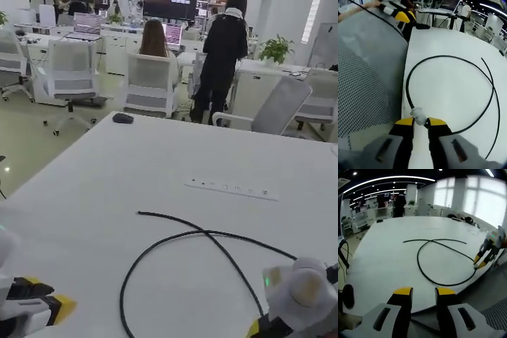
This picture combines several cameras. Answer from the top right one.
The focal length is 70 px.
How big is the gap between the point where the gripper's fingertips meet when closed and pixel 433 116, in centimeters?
5.1

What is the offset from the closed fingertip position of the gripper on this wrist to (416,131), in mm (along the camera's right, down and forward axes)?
(-16, 46, 23)

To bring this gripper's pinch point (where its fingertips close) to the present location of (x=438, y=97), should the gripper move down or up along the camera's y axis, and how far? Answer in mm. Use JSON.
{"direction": "up", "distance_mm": 29}

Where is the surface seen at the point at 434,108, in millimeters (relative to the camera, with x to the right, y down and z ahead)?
(30, 60, 176)

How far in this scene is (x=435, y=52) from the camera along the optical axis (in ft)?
0.92

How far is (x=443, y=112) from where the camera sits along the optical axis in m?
0.17

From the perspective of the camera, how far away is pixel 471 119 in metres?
0.16

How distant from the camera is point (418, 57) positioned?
260 millimetres

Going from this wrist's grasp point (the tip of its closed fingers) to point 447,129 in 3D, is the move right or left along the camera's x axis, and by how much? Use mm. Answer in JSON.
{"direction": "right", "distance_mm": 26}

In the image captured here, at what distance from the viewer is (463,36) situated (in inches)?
16.35

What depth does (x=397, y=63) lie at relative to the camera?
236 millimetres

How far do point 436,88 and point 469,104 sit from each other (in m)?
0.11

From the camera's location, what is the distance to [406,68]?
232 mm

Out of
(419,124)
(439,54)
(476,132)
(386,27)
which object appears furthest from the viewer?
(439,54)

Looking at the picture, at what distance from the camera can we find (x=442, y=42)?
0.33 meters

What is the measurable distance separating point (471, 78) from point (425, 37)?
309 millimetres

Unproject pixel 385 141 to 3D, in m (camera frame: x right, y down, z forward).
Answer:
(-0.033, 0.050, 0.045)

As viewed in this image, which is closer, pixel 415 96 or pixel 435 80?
pixel 415 96

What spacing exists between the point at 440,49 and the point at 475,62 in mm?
178

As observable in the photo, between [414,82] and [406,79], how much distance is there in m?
0.03

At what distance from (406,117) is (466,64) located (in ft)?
0.94

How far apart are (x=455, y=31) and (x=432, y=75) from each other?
52.5 centimetres

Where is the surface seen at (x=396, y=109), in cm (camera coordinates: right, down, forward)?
(-6.7, 6.4, 17.6)

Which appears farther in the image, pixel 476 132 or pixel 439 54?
pixel 439 54

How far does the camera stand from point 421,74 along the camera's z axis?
223 mm

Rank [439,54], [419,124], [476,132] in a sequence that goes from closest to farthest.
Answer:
1. [419,124]
2. [476,132]
3. [439,54]

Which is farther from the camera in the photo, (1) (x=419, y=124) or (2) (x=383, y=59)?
(2) (x=383, y=59)
